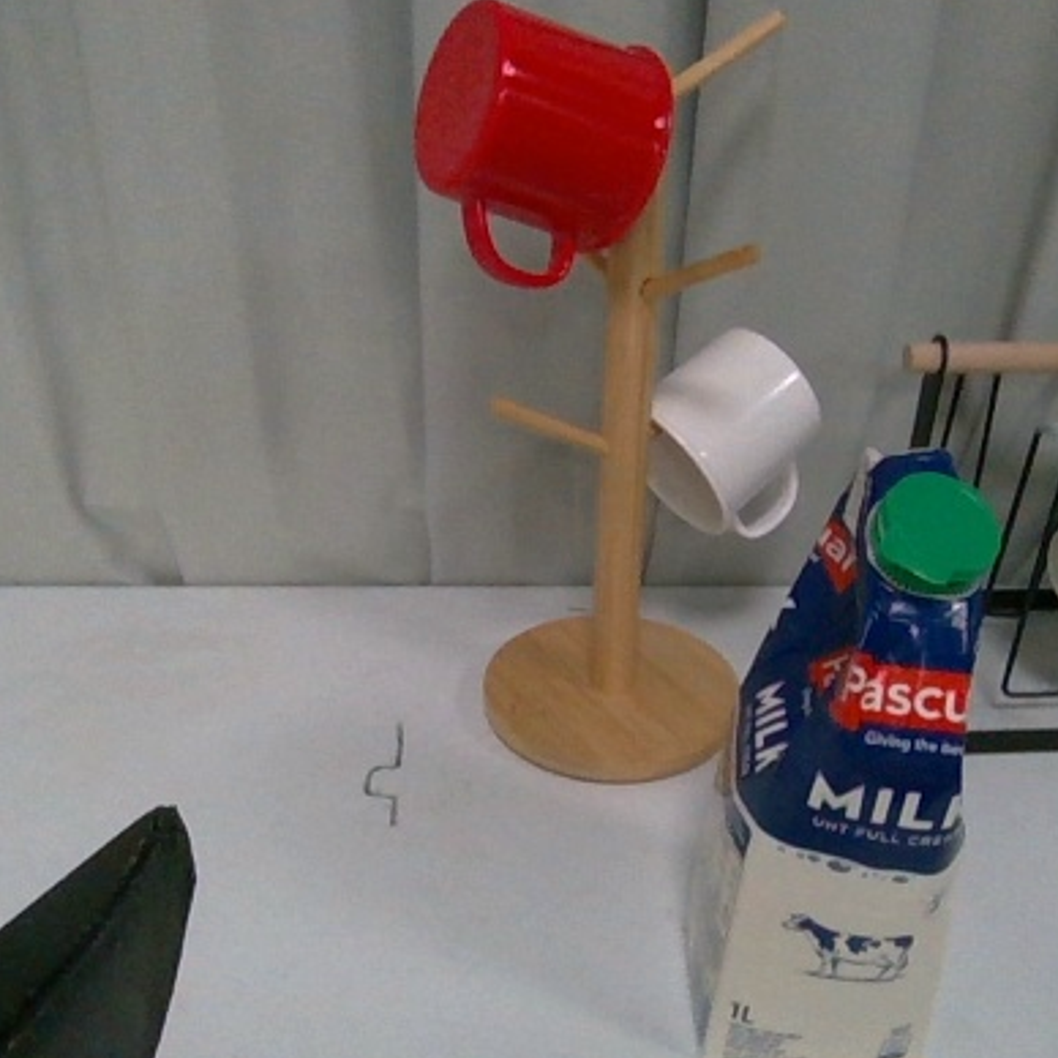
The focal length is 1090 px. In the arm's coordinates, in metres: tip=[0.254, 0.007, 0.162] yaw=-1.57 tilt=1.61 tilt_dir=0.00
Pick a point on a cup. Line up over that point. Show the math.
Cup: at (543, 126)
Going straight down, the gripper lands: below the image
Gap right in the image ≈ 0.001 m
Gap up in the image ≈ 0.312 m
Image right, in the arm's axes = (cos(yaw), sin(yaw)) = (cos(-1.57), sin(-1.57)) = (0.001, -1.000)
Image up, in the arm's axes = (-sin(yaw), cos(yaw)) = (1.000, 0.001)
Move = gap right · image right + gap up · image up = 0.001 · (0.001, -1.000) + 0.312 · (1.000, 0.001) = (0.312, -0.001) m
Goal = tip + move = (0.254, 0.007) + (0.312, -0.001) = (0.566, 0.006) m
Length of the move = √(0.312² + (-0.001)²) = 0.312 m
Lined up before the move (within 0.02 m)? 0.312 ≥ 0.02, so no
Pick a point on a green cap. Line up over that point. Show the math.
Green cap: at (936, 533)
Going straight down, the gripper lands: below the image
Gap right in the image ≈ 0.101 m
Gap up in the image ≈ 0.171 m
Image right, in the arm's axes = (cos(yaw), sin(yaw)) = (cos(-1.57), sin(-1.57)) = (0.001, -1.000)
Image up, in the arm's axes = (-sin(yaw), cos(yaw)) = (1.000, 0.001)
Move = gap right · image right + gap up · image up = 0.101 · (0.001, -1.000) + 0.171 · (1.000, 0.001) = (0.171, -0.101) m
Goal = tip + move = (0.254, 0.007) + (0.171, -0.101) = (0.425, -0.094) m
Length of the move = √(0.171² + (-0.101)²) = 0.199 m
Lined up before the move (within 0.02 m)? 0.199 ≥ 0.02, so no
